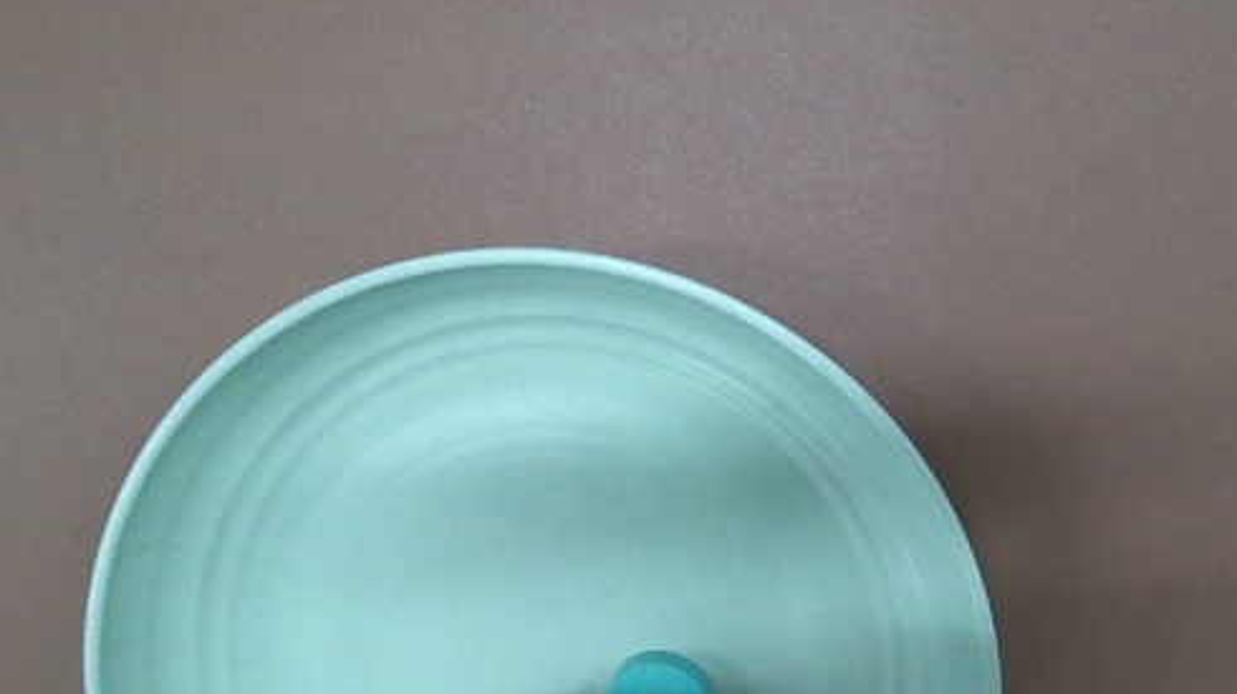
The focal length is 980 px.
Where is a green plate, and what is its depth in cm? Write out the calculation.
Pixel: (387, 611)
Edges: (84, 656), (998, 656)
Span in the image = 998 - 84 = 914 px
Physical span: about 19.4 cm
Depth = focal length * physical span / span in the image = 980 * 19.4 / 914 = 20.8 cm
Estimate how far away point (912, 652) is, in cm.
21.3
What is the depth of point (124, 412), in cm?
22.9
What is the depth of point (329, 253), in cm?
22.0
